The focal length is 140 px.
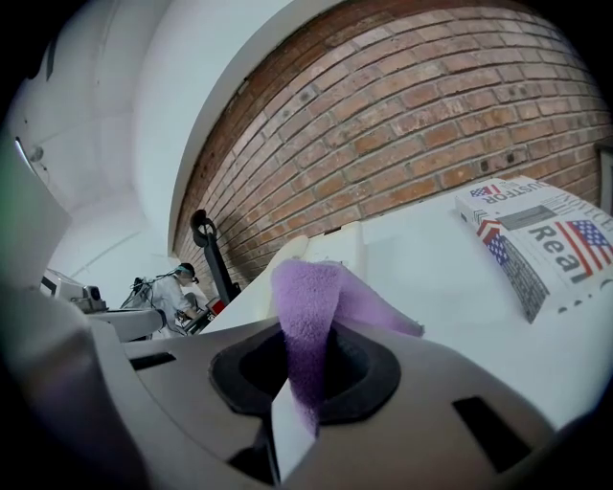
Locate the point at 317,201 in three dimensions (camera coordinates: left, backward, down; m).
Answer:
(-0.031, -0.503, -0.151)

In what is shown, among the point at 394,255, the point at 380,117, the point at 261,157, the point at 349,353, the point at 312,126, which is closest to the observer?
the point at 349,353

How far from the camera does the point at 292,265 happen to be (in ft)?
0.27

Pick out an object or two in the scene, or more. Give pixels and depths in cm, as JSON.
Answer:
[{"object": "cloth", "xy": [308, 315], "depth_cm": 7.2}, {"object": "phone", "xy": [330, 252], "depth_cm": 22.6}]

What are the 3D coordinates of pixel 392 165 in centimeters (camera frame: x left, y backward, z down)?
(-23.5, -34.6, -22.2)

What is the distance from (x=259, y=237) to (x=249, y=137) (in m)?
0.48

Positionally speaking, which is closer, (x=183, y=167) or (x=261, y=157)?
(x=261, y=157)

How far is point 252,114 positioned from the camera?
430mm

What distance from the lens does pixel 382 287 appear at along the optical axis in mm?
185

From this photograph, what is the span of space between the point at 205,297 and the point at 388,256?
3.17 metres

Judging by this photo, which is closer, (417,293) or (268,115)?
(417,293)

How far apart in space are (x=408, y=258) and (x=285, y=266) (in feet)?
0.68

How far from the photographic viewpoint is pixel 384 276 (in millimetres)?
203

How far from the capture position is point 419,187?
33.8 centimetres

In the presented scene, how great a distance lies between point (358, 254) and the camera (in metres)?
0.19

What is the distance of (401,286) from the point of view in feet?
0.55

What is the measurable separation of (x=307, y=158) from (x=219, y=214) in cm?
68.2

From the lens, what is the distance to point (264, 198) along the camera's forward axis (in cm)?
60.1
